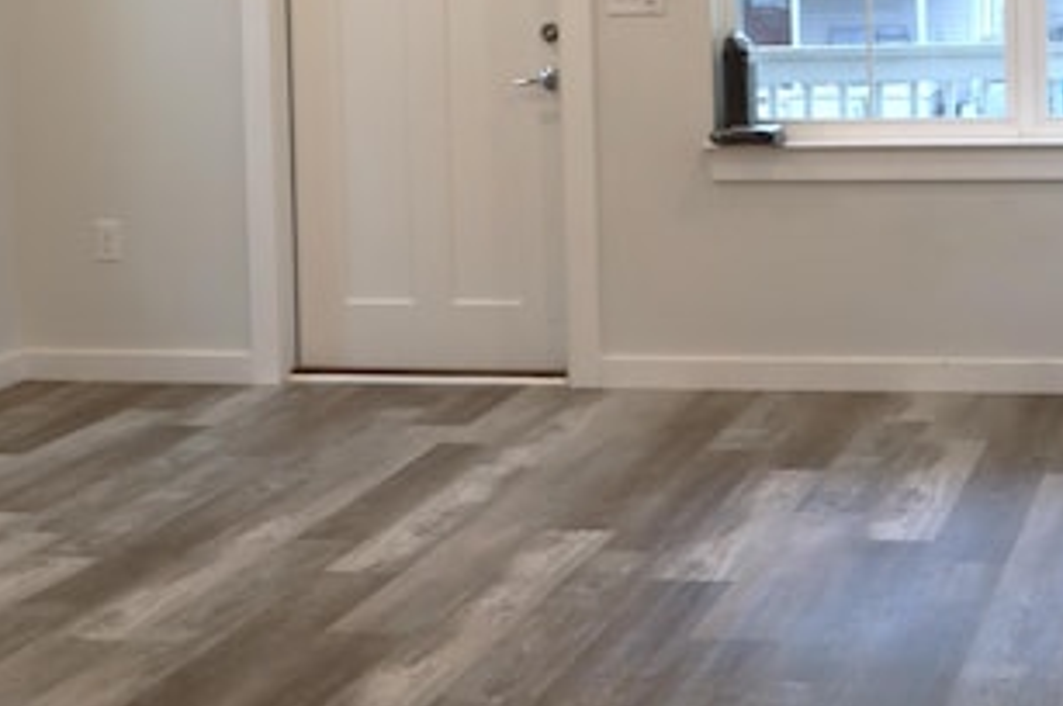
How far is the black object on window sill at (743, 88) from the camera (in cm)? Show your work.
Edges: (743, 34), (738, 147)
Physical size ~ 32.3 cm
Apparent size = sqrt((743 - 738)**2 + (147 - 34)**2) = 113 px
Focal length ~ 2630 px
Depth = focal length * physical size / apparent size = 2630 * 32.3 / 113 = 751.8 cm
